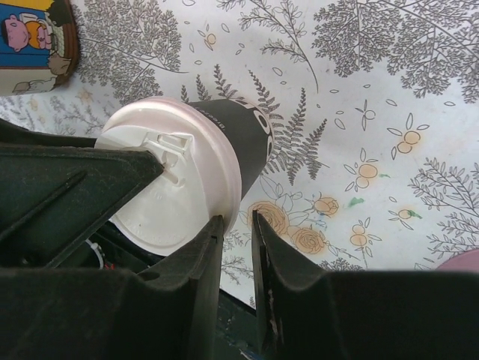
> Which way should the end effector shift to line up with the lid @ column 198, row 187, left or right?
Left
> What's the approach-axis offset to the lid @ column 198, row 187 from the fingertips?
0.8 cm
